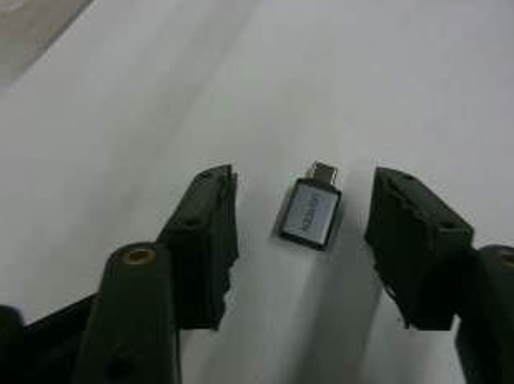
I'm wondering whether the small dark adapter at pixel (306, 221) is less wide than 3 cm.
yes
